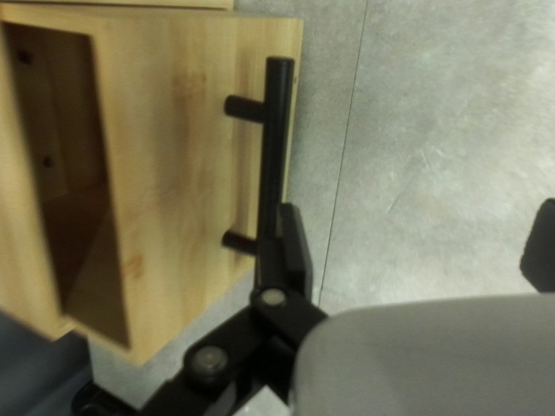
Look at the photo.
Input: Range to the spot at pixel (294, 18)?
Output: 25.0 centimeters
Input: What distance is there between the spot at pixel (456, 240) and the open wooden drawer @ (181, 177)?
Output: 17.0 centimeters
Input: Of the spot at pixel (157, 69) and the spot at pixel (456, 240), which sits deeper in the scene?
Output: The spot at pixel (456, 240)
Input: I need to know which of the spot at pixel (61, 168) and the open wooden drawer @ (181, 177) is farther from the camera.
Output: The spot at pixel (61, 168)
